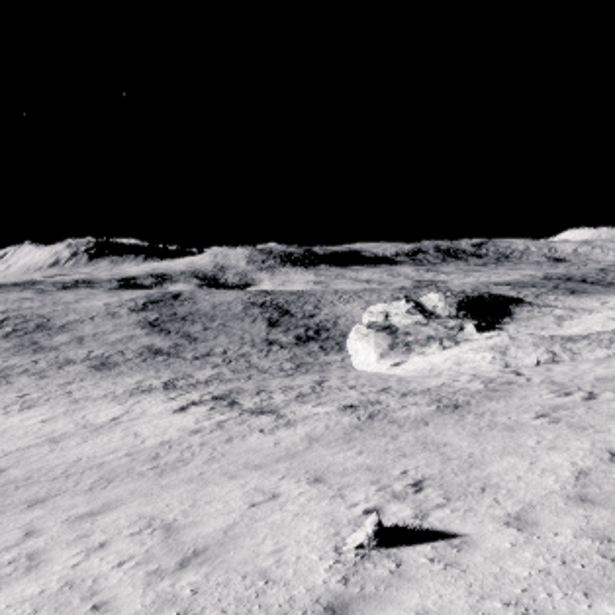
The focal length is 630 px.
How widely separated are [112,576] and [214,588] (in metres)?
1.66

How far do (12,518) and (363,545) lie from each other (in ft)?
24.4

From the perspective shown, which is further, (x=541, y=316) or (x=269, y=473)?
(x=541, y=316)

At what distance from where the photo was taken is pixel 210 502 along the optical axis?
11.4 meters

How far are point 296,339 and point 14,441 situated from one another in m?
43.6

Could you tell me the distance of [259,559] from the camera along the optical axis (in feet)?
27.5

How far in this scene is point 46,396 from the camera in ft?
123

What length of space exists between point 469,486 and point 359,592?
12.8 feet

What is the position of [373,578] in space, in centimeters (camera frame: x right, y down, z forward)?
(62, 292, 740)

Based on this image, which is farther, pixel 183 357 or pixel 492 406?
pixel 183 357

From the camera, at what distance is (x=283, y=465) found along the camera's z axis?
1379cm

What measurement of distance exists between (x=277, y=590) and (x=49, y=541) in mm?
4844

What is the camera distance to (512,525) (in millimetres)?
8541

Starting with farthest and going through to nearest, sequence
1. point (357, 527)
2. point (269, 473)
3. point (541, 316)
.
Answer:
point (541, 316), point (269, 473), point (357, 527)

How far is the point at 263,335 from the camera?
220ft

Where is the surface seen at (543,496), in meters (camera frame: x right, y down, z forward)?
(3.06, 2.52, 9.59)

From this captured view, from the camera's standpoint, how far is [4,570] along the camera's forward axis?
8964 mm

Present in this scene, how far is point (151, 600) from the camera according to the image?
743 cm

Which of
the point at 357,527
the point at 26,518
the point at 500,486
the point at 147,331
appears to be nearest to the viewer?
the point at 357,527

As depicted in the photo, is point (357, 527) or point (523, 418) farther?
point (523, 418)

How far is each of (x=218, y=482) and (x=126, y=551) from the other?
3676mm

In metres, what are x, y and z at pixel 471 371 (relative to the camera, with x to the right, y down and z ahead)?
(7.71, 3.04, 33.71)

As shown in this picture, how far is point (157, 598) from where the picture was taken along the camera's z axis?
294 inches
